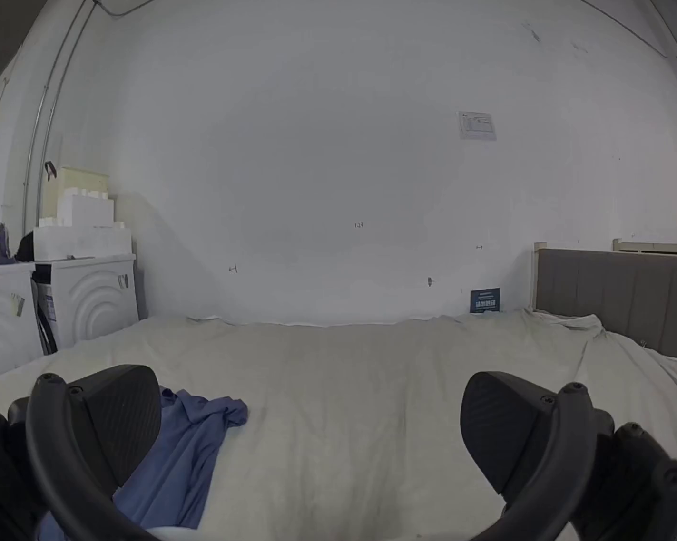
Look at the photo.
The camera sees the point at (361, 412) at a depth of 2 feet.
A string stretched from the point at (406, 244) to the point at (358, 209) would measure 1 foot.
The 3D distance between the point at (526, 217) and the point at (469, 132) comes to 2 feet.
